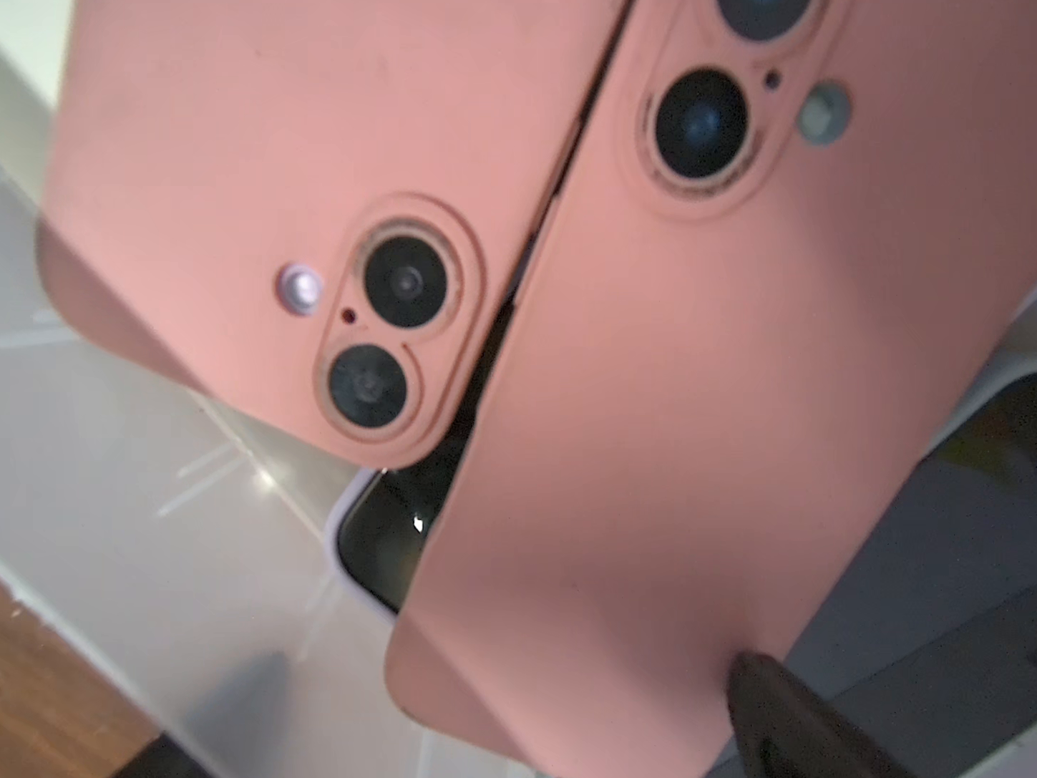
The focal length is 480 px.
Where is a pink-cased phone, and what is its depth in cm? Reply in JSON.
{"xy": [313, 142], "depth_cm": 6.7}
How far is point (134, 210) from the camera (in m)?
0.07
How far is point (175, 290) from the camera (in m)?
0.07
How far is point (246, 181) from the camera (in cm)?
6.8
